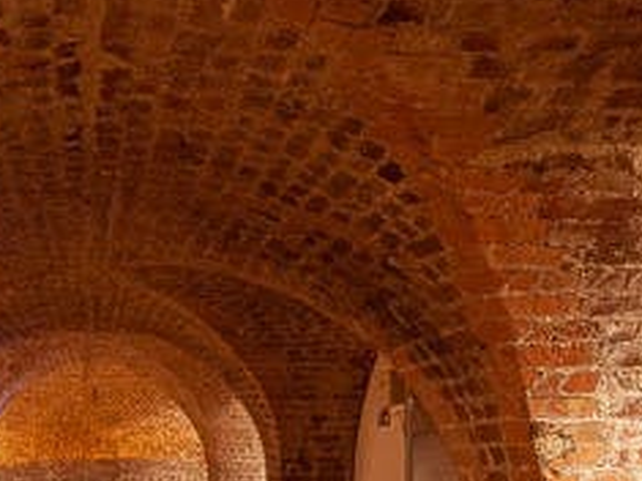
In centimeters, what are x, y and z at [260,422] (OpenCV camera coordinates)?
(-49, 148, 1123)

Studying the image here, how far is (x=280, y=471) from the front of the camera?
10952 mm

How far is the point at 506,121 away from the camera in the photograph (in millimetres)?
4366

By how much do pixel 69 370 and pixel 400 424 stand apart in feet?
30.2

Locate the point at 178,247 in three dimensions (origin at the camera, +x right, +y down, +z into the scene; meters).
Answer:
(-0.72, 0.03, 6.96)

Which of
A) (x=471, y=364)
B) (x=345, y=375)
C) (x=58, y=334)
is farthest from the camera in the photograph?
(x=58, y=334)

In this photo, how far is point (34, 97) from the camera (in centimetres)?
455

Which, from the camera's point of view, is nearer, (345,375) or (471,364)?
(471,364)

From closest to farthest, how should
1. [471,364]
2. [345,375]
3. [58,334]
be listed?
[471,364], [345,375], [58,334]

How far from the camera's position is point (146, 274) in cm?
971

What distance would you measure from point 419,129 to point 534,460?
1.26m

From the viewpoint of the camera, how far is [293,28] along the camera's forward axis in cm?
397

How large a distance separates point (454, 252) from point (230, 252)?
2.04m

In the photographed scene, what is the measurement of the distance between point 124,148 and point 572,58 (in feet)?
6.11

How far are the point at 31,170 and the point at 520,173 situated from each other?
204 centimetres

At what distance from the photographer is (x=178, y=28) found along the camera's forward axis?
4.05 meters

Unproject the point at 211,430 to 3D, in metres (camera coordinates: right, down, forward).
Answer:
(-1.16, 2.03, 14.66)

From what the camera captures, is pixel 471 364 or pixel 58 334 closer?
pixel 471 364

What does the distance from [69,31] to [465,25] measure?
1.12 m

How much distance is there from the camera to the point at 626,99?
434 centimetres

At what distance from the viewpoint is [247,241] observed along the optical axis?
6.27 metres

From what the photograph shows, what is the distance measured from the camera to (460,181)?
14.8 ft
